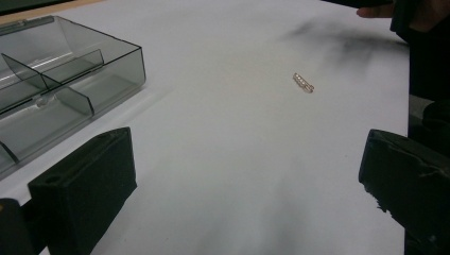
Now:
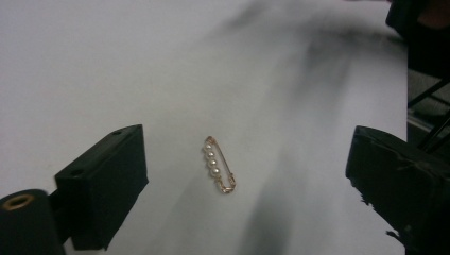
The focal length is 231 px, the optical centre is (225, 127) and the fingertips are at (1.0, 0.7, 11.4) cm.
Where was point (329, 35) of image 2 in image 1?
[356, 40]
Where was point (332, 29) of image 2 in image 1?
[358, 37]
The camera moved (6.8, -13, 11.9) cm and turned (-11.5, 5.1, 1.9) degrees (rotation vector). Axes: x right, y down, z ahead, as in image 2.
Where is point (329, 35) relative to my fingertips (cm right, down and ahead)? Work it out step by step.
Same point in image 1: (356, 40)
Lens distortion: small
Without the rotation = (356, 40) rotated by (11.5, -5.1, -1.9) degrees = (338, -17)
Disparity in y = -17 - 35 = -52 px
Pixels from centre = -17 - 127 = -144 px
Depth = (focal length * move down - pixels from centre * move ahead) / disparity = (231 * (-13) - (-144) * 11.9) / (-52) = (-3003 - (-1713.6)) / (-52) = -1289.4 / (-52) = 24.8 cm
Right of the camera: about 11.3 cm
Down from the camera: about -10.0 cm
From the fingertips = (right, down, depth) - fingertips = (11.3, -10.0, 24.8) - (1.0, 0.7, 11.4) = (10.3, -10.7, 13.4) cm
Between the fingers? no
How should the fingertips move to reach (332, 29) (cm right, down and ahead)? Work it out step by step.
Same point in image 1: (358, 37)
Lens distortion: small
Without the rotation = (358, 37) rotated by (11.5, -5.1, -1.9) degrees = (340, -20)
Disparity in y = -20 - 29 = -49 px
Pixels from centre = -20 - 127 = -147 px
Depth = (focal length * move down - pixels from centre * move ahead) / disparity = (231 * (-13) - (-147) * 11.9) / (-49) = (-3003 - (-1749.3)) / (-49) = -1253.7 / (-49) = 25.6 cm
Right of the camera: about 12.0 cm
Down from the camera: about -11.0 cm
From the fingertips = (right, down, depth) - fingertips = (12.0, -11.0, 25.6) - (1.0, 0.7, 11.4) = (11.0, -11.7, 14.2) cm
Between the fingers? no
